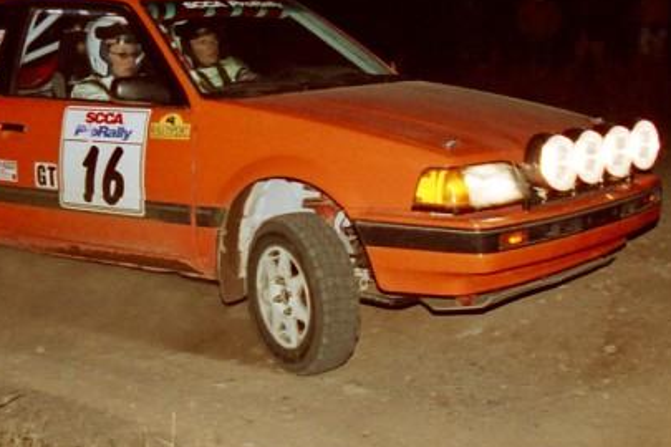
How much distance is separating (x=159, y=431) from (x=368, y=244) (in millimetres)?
1117

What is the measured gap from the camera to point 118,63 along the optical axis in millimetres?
6720

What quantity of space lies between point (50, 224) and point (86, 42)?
951 mm

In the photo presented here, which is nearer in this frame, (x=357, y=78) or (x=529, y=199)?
(x=529, y=199)

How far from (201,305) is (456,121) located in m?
1.97

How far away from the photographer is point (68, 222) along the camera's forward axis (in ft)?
21.7

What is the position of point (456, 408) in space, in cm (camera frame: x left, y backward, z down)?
(-48, -555, 74)

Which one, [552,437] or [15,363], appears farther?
[15,363]

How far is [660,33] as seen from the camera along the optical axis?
56.5ft

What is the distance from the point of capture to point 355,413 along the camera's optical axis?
5473mm

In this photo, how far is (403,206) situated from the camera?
17.7 ft

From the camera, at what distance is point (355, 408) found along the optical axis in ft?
18.1

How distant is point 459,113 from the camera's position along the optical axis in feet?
19.5

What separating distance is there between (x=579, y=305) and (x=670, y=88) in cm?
848

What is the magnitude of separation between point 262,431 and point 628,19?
1456 cm

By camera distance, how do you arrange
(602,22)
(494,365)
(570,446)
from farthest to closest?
(602,22)
(494,365)
(570,446)

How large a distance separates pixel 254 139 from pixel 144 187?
2.32 ft

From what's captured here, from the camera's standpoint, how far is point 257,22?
22.6 ft

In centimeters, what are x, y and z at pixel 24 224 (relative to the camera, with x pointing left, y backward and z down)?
(159, -687, 1)

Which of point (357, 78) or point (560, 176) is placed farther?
point (357, 78)

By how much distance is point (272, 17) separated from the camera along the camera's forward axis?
7.01 metres

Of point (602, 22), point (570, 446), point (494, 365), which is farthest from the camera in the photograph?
point (602, 22)

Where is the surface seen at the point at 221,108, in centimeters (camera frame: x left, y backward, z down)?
(50, -594, -51)
